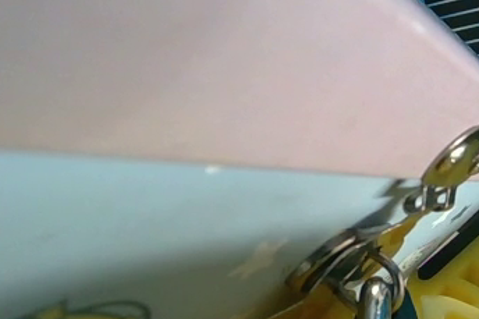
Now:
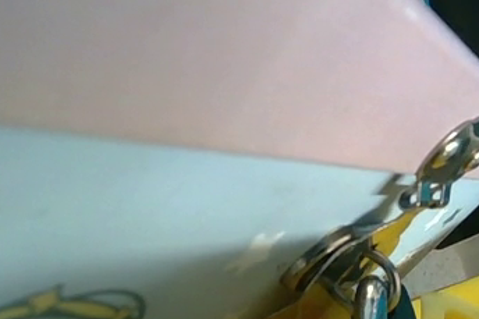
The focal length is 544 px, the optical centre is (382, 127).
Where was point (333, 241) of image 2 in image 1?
moved
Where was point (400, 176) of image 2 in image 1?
moved
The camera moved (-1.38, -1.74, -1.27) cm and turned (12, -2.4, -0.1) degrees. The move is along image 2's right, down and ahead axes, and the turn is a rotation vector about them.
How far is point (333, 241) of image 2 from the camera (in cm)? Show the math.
Match in image 1: it moved, so can't triangulate
Estimated depth ≈ 7.8 cm
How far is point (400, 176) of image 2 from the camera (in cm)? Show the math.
Match in image 1: it moved, so can't triangulate
Estimated depth ≈ 7.6 cm
